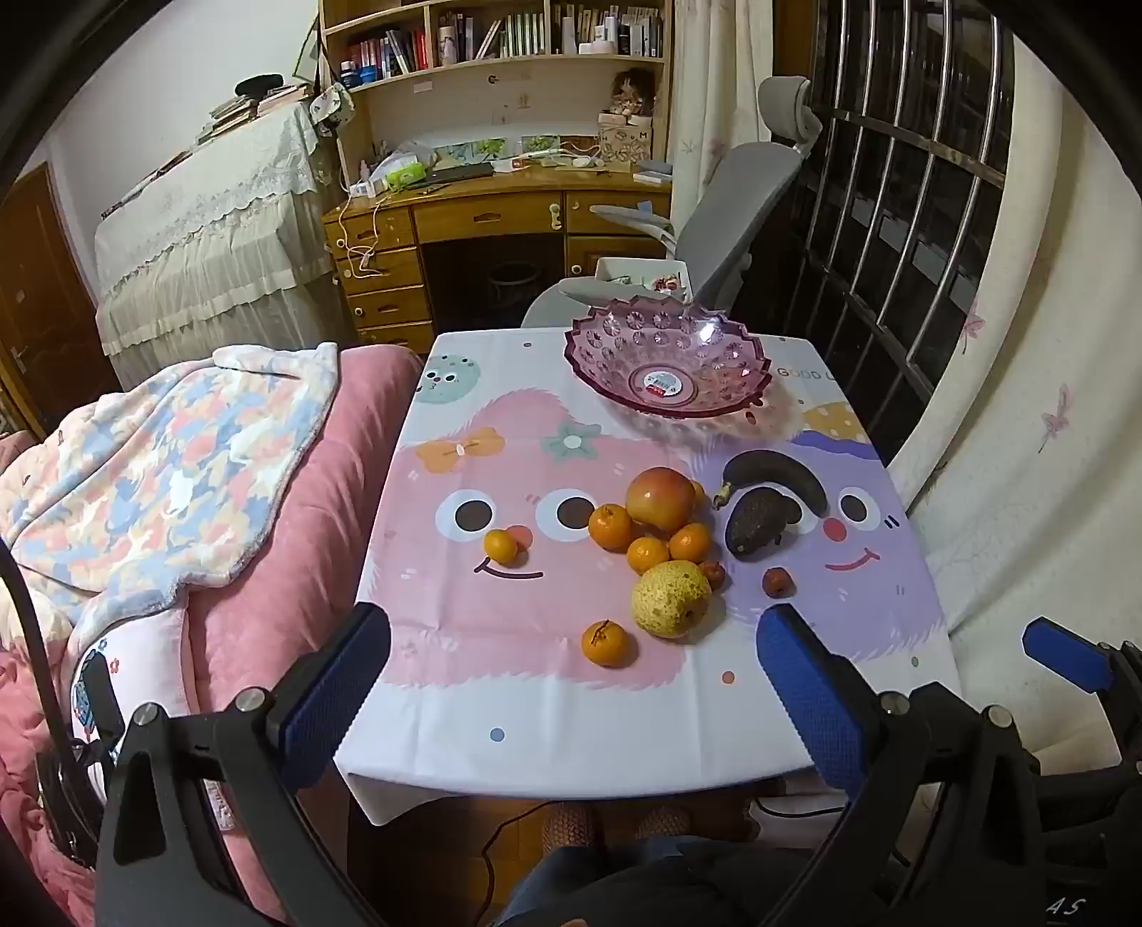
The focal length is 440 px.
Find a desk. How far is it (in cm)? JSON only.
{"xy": [500, 756], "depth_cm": 31.5}
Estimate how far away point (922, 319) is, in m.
0.511
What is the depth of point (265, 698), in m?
0.065
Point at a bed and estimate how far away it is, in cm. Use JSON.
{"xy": [286, 498], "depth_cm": 64.1}
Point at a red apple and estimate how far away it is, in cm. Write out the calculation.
Pixel: (661, 498)
Opposite edges: (629, 484), (692, 512)
Size in pixels = sqrt((692 - 629)^2 + (512 - 484)^2) = 69 px
Actual size ≈ 6.5 cm
Depth = focal length * actual size / size in pixels = 440 * 6.5 / 69 = 41.4 cm
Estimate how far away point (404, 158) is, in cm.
114.6
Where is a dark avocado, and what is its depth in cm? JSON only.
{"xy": [757, 523], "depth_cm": 40.1}
